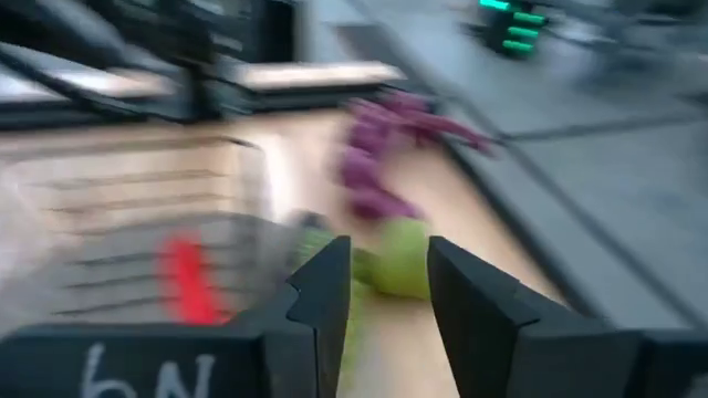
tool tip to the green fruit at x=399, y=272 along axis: 19.5 centimeters.
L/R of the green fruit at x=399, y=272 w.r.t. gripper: Right.
